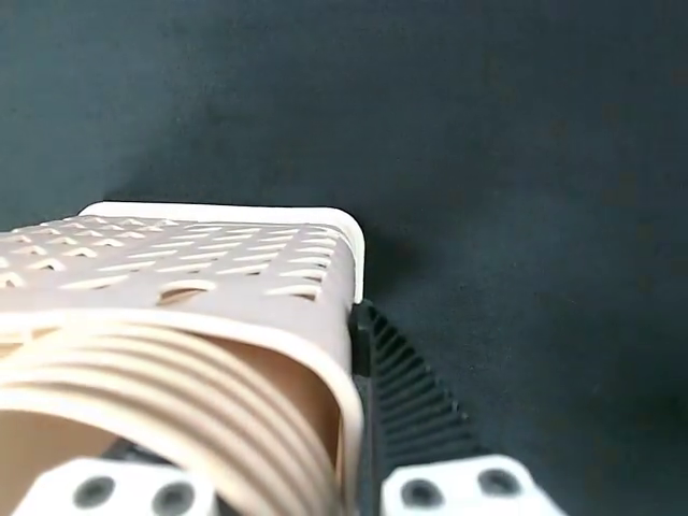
Question: What's the distance to the spot at pixel 559,108 from the camera position (centimetres)?
Answer: 22.8

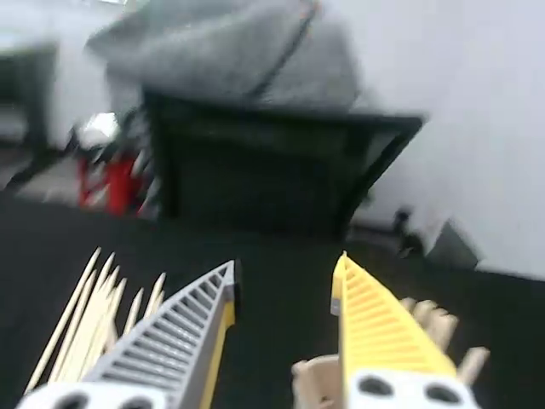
Question: What's the distance to the spot at pixel 122,331 from the camera position (centimetres)?
Answer: 38.3

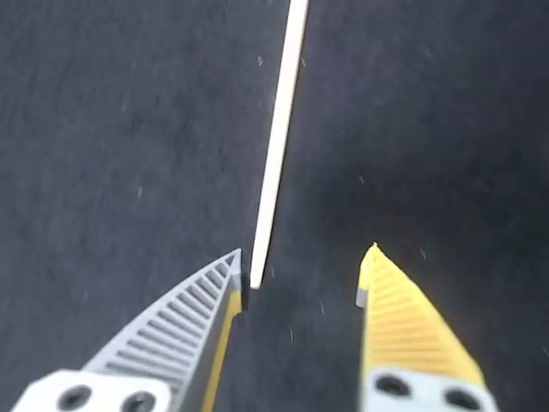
Question: What's the distance to the spot at pixel 384,130 from the camera position (centimetres)?
Answer: 15.2

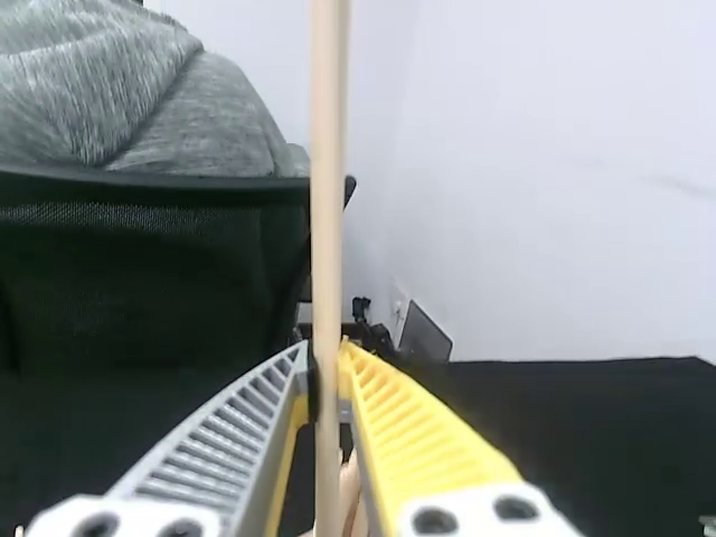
Question: What's the distance to the spot at pixel 373,132 from the camera position (centimetres)?
Answer: 169.0

